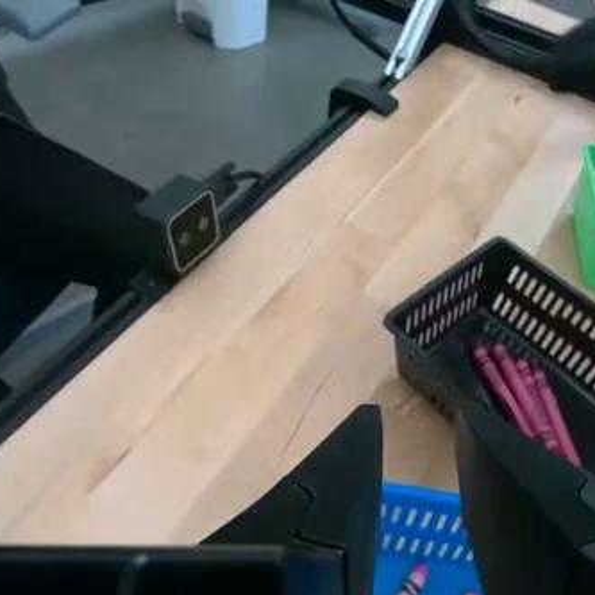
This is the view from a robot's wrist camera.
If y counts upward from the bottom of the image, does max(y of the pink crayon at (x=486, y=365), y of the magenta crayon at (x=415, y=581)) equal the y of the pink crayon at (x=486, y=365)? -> yes
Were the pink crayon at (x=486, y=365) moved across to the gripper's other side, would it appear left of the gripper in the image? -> yes
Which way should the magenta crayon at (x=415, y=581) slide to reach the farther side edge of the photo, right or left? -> left
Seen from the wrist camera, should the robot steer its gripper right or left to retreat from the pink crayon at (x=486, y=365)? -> left
